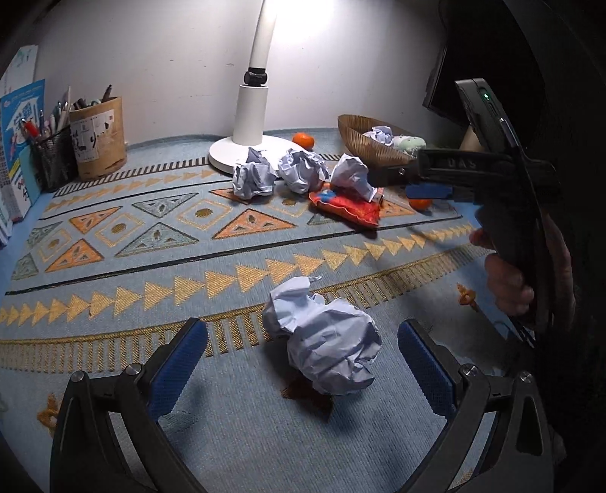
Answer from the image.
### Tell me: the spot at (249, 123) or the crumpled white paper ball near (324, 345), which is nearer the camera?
The crumpled white paper ball near (324, 345)

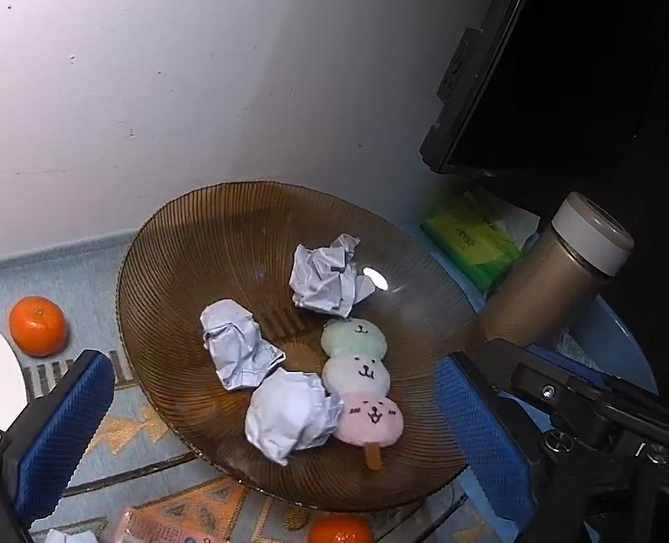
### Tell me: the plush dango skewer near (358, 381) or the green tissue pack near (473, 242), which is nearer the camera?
The plush dango skewer

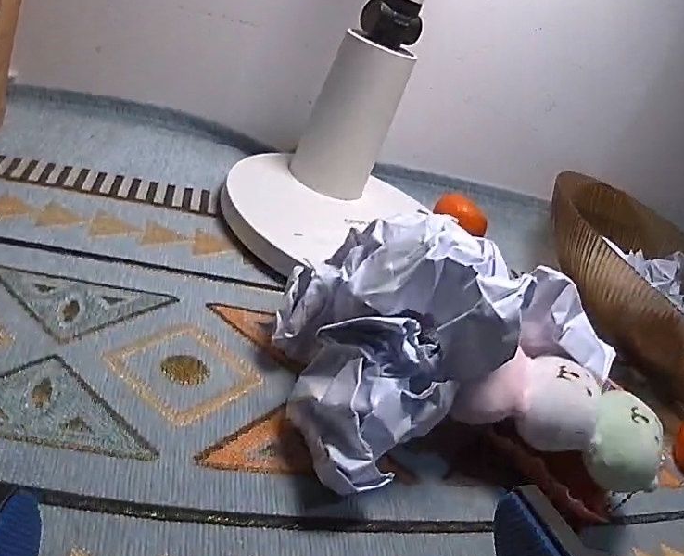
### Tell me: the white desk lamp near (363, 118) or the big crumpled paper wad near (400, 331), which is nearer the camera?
The big crumpled paper wad

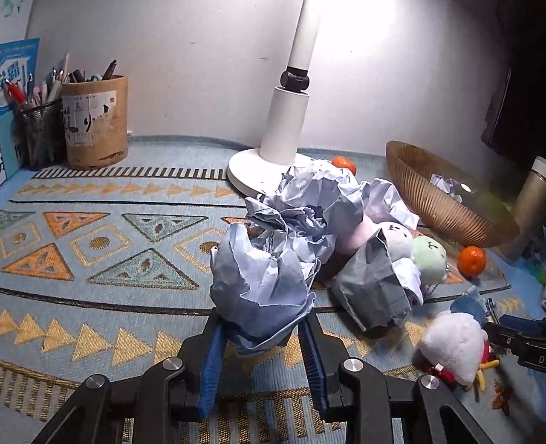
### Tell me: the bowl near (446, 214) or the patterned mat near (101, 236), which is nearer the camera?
The patterned mat

